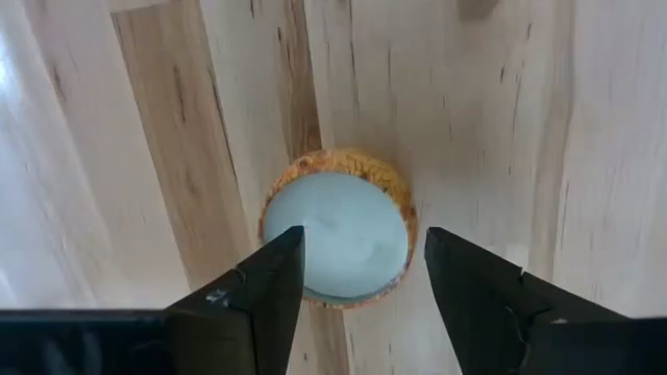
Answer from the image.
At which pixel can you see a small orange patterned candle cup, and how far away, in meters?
(x=339, y=225), 0.120 meters
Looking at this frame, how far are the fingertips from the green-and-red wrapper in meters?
no green-and-red wrapper visible
